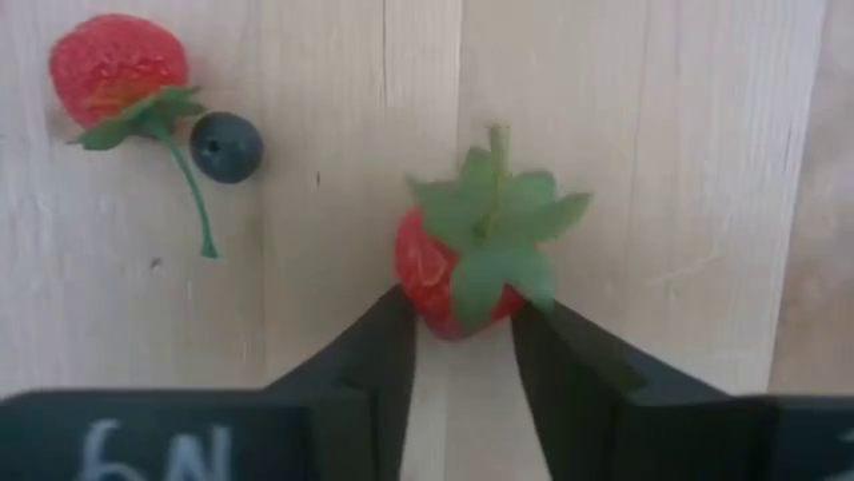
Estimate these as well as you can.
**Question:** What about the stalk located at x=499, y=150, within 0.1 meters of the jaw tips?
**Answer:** Yes.

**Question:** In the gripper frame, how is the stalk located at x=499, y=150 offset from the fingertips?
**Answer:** Right 0.008 meters; up 0.038 meters; forward 0.014 meters.

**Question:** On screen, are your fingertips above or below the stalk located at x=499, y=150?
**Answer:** Below.

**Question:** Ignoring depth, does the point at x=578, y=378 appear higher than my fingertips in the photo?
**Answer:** No.

